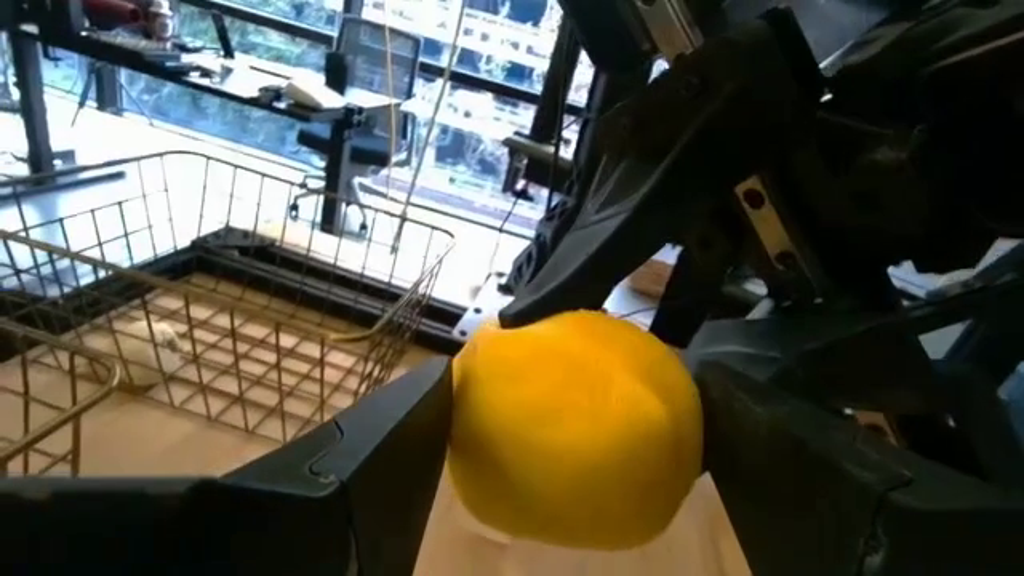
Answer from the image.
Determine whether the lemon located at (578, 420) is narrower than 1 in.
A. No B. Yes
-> A
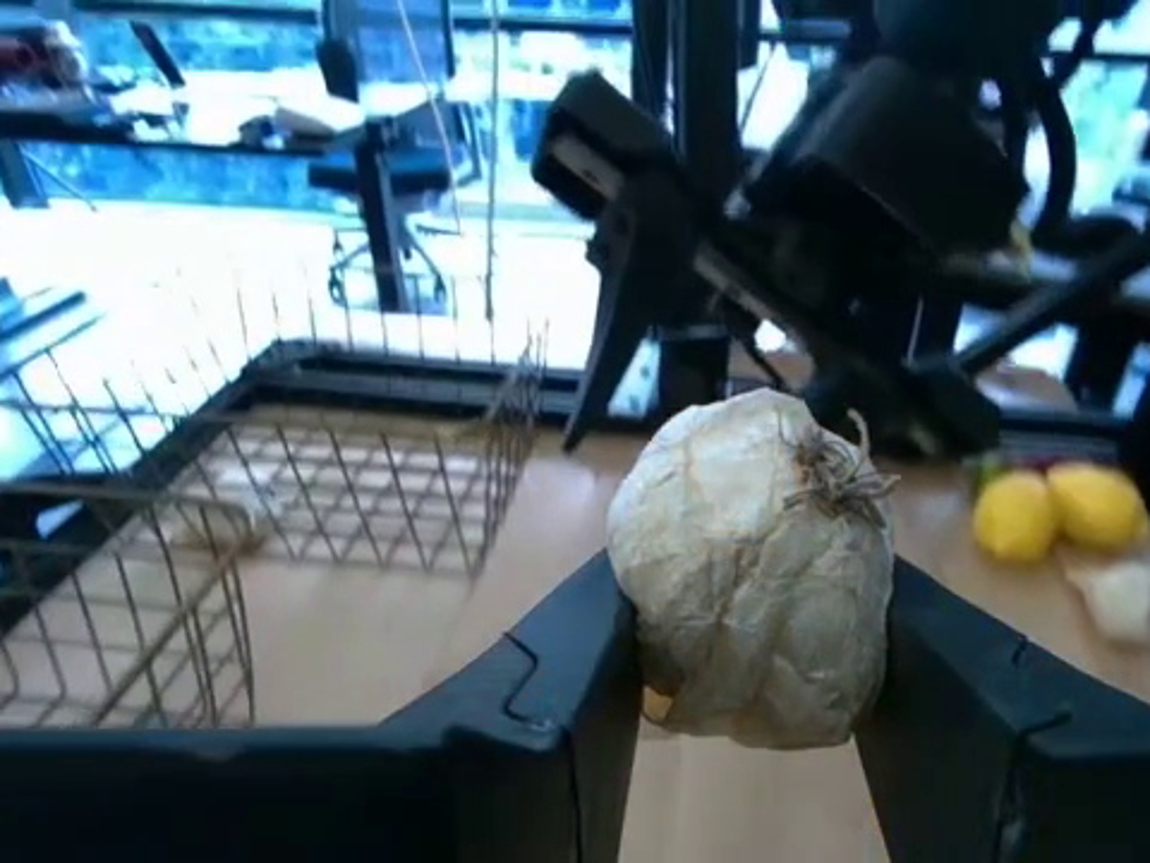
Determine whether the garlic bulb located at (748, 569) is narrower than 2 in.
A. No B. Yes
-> B
